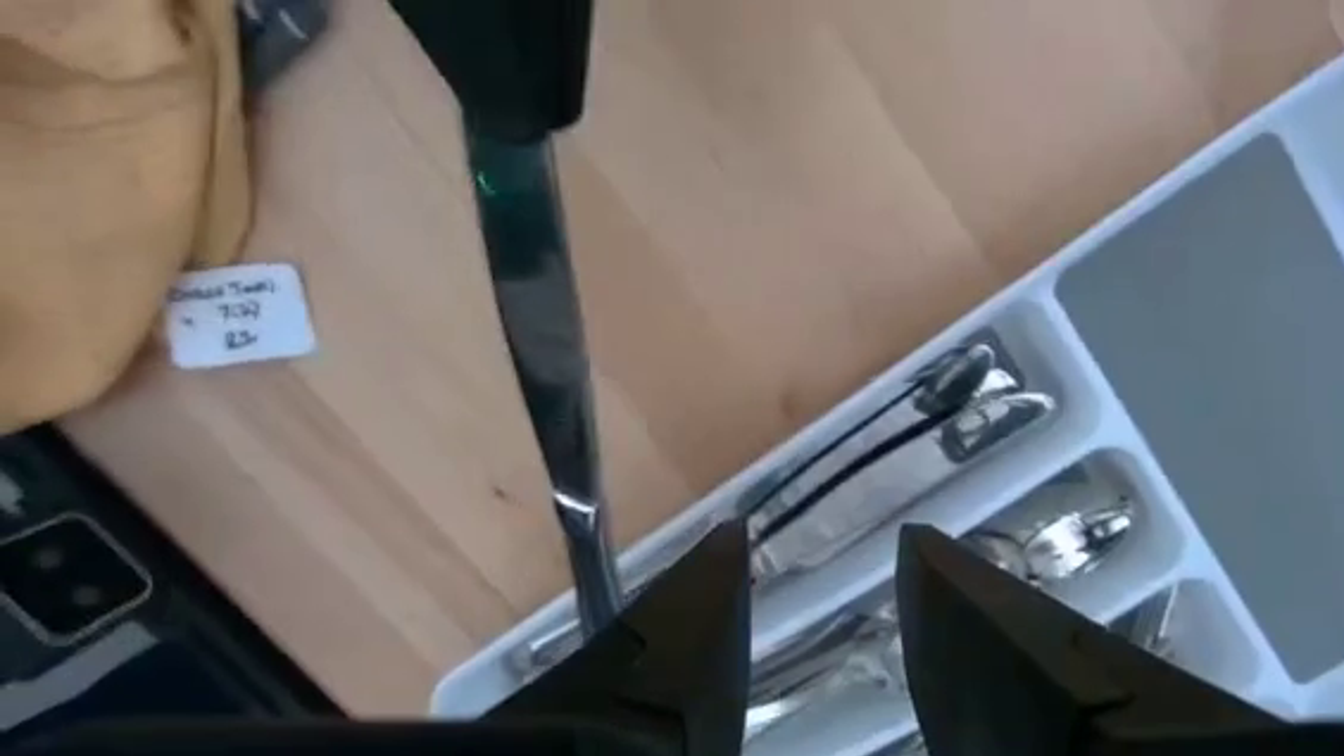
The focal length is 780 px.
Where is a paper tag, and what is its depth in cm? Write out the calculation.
Position in the image: (234, 312)
Edges: (165, 324), (304, 306)
Span in pixels = √((304 - 165)² + (324 - 306)²) = 140 px
Actual span ≈ 5.0 cm
Depth = focal length · actual span / span in pixels = 780 · 5.0 / 140 = 27.9 cm
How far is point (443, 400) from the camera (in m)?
0.299
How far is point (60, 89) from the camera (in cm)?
24.2
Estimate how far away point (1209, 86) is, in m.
0.271
